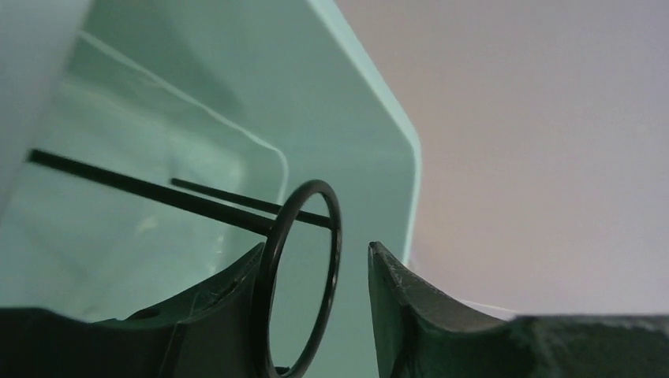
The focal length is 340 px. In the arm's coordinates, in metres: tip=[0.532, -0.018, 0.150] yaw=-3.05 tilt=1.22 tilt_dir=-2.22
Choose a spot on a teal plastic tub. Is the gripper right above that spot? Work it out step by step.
Teal plastic tub: pixel (226, 94)
Where the gripper would land: (141, 225)
Offset right in the image ≈ 0.013 m
Offset up in the image ≈ 0.076 m
Image right, in the arm's axes = (cos(yaw), sin(yaw)) = (cos(-3.05), sin(-3.05)) = (-0.996, -0.091)
Image up, in the arm's axes = (-sin(yaw), cos(yaw)) = (0.091, -0.996)
Move = offset right × image right + offset up × image up = 0.013 × (-0.996, -0.091) + 0.076 × (0.091, -0.996) = (-0.006, -0.077) m
Goal = tip + move = (0.532, -0.018) + (-0.006, -0.077) = (0.526, -0.095) m
Length of the move = √((-0.006)² + (-0.077)²) = 0.077 m
Lined up (within 0.02 m)? 0.077 ≥ 0.02, so no
